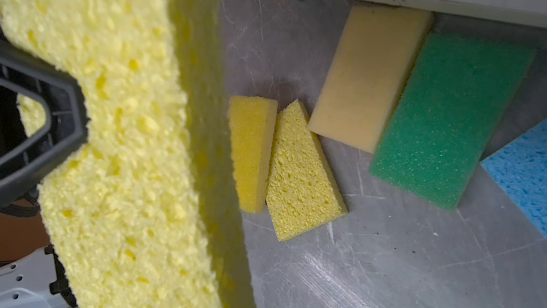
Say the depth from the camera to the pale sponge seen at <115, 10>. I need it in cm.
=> 7.5 centimetres
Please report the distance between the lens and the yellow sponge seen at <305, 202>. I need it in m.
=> 0.316 metres
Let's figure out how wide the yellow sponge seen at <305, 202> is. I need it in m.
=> 0.065 metres
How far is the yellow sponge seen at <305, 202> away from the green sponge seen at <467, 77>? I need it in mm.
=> 160 millimetres
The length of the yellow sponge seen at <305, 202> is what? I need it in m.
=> 0.105 metres
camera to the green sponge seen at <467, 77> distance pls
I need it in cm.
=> 23.0 centimetres
